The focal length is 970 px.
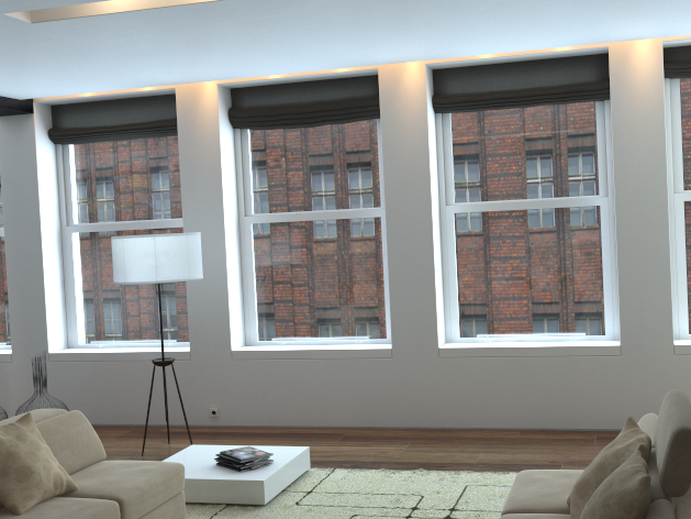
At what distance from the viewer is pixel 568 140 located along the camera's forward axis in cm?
802

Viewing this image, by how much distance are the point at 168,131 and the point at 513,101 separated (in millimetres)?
3109

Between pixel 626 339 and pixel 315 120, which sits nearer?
pixel 626 339

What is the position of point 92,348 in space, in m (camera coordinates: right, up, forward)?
(-2.41, -0.84, 9.29)

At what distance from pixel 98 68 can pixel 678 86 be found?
14.9ft

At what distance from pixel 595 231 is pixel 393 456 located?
8.23ft

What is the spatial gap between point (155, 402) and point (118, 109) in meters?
2.73

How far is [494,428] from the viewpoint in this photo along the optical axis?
7.95 m

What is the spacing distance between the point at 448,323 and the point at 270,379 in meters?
1.61

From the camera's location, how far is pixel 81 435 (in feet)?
18.9

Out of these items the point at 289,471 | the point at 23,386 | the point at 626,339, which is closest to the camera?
the point at 289,471

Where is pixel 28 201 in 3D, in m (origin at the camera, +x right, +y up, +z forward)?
(-2.94, 0.53, 9.03)

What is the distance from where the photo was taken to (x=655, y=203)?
7505 millimetres

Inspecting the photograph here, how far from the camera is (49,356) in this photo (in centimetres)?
905

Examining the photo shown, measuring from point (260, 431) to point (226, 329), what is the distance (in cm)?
94

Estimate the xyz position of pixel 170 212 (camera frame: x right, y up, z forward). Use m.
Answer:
(-1.62, 0.43, 9.05)

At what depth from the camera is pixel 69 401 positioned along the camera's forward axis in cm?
901

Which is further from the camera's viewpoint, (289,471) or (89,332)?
(89,332)

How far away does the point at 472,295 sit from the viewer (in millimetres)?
8268

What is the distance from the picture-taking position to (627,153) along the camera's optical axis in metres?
7.54

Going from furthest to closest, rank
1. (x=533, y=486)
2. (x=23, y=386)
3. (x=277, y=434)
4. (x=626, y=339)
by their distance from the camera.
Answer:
(x=23, y=386), (x=277, y=434), (x=626, y=339), (x=533, y=486)

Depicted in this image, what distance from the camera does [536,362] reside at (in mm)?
7817

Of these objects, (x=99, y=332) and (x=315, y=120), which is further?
(x=99, y=332)
